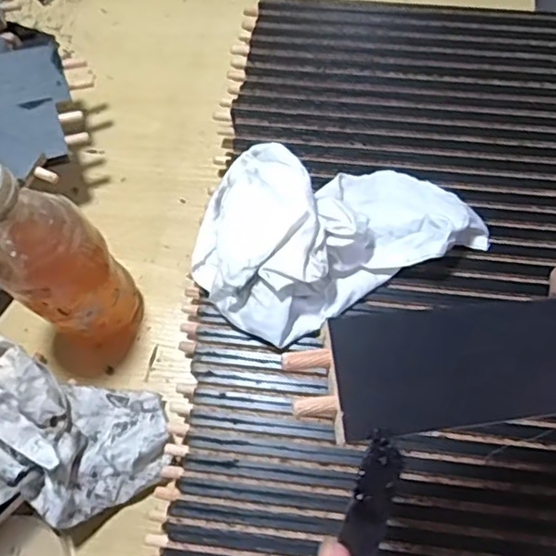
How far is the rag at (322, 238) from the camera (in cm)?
47.9
